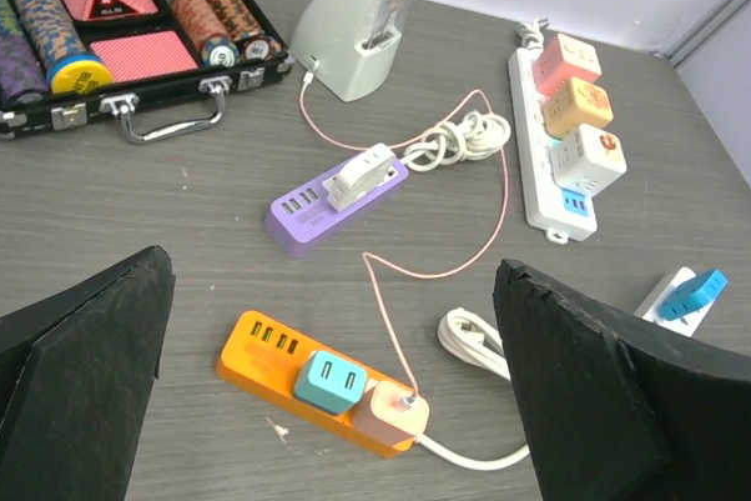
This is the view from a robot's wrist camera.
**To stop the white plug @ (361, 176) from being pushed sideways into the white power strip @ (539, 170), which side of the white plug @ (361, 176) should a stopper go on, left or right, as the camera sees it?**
right

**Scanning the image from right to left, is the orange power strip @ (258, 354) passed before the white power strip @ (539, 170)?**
no

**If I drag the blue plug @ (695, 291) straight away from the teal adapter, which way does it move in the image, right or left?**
right

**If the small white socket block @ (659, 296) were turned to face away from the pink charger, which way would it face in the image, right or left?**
right

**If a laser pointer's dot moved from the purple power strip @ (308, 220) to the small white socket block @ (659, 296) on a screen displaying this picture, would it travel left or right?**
right

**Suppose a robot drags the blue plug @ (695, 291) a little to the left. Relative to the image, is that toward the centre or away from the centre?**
toward the centre

